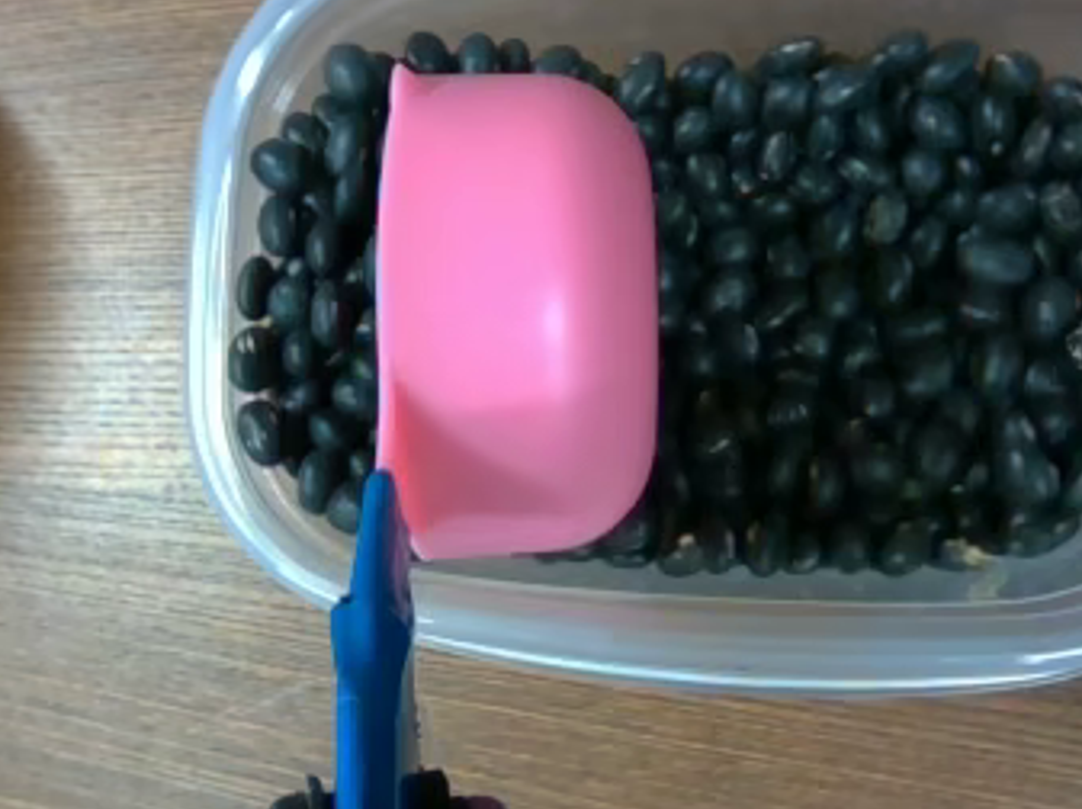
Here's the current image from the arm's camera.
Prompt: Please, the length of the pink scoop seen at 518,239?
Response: Around 0.062 m long.

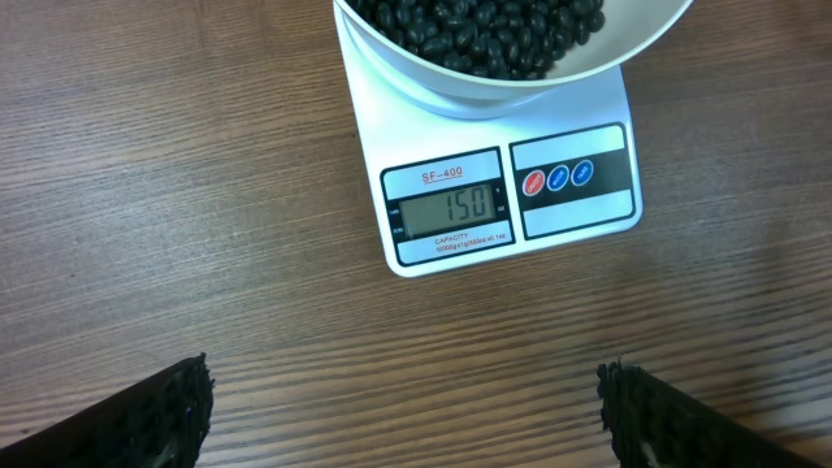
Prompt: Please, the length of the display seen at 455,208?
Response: Around 0.051 m long.

